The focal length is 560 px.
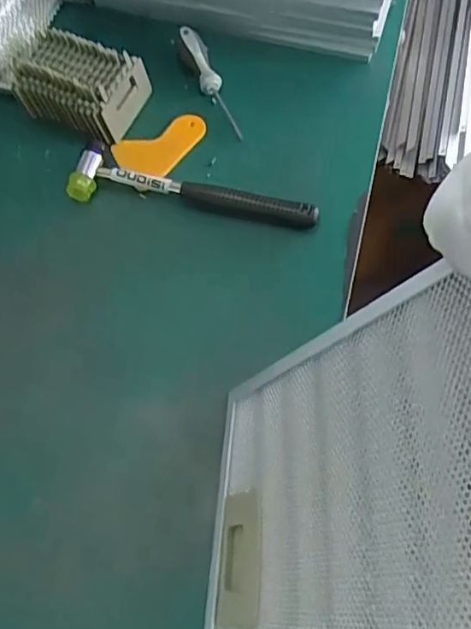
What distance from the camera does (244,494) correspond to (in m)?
0.40

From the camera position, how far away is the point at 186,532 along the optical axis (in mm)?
432

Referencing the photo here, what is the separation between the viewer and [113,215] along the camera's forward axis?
567mm

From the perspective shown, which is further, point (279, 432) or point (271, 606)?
point (279, 432)

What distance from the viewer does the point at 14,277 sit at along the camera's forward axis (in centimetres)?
55.7

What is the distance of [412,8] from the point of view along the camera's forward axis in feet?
2.41

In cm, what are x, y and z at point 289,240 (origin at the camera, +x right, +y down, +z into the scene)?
(5.2, -7.0, 54.1)

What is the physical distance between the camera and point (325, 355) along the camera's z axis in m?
0.35

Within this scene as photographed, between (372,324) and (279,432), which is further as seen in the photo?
(279,432)

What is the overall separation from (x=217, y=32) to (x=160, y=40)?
2.65 inches

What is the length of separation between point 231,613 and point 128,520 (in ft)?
0.37

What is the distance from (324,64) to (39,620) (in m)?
0.63

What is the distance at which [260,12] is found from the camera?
25.18 inches

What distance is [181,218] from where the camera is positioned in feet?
1.84

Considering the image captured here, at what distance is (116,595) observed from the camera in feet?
1.38

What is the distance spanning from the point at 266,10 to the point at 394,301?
465 millimetres

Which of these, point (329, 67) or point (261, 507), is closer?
point (261, 507)

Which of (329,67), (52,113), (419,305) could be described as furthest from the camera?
(329,67)

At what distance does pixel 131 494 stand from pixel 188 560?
2.69 inches

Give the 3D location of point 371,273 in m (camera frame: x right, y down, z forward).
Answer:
(0.282, -0.083, 1.167)

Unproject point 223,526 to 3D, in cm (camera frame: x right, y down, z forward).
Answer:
(-0.9, 15.7, 40.4)

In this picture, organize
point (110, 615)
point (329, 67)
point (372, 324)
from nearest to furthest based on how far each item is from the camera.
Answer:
point (372, 324), point (110, 615), point (329, 67)
